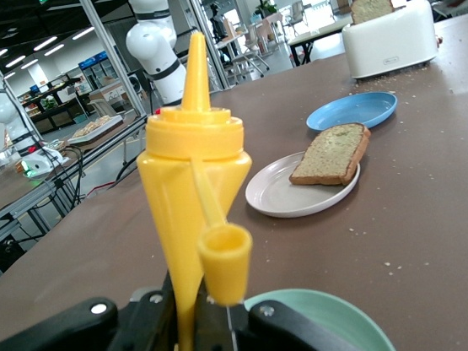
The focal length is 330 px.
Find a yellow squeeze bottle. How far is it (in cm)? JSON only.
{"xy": [194, 164], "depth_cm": 11.0}
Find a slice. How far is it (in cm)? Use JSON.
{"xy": [329, 163], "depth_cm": 54.7}
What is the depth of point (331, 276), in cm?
38.3
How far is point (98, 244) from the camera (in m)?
0.687
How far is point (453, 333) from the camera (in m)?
0.279
